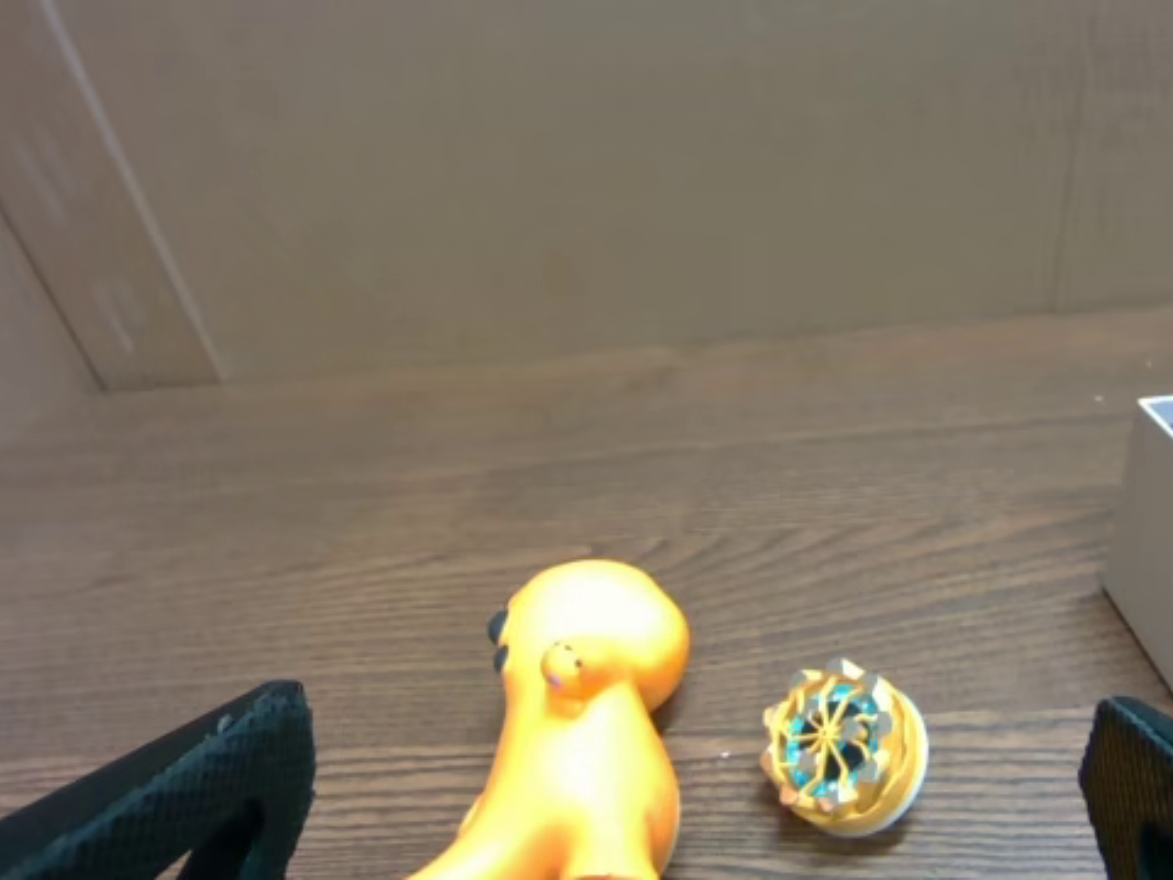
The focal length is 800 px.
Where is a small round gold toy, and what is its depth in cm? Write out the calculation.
Pixel: (844, 759)
Edges: (780, 703), (913, 799)
Apparent size = √((913 - 780)² + (799 - 703)²) = 164 px
Real size ≈ 5.0 cm
Distance = focal length × real size / apparent size = 800 × 5.0 / 164 = 24.4 cm
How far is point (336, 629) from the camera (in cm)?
36.7
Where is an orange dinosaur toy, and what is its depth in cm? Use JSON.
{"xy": [573, 817], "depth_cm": 20.2}
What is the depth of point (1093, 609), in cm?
32.9
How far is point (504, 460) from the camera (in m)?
0.487
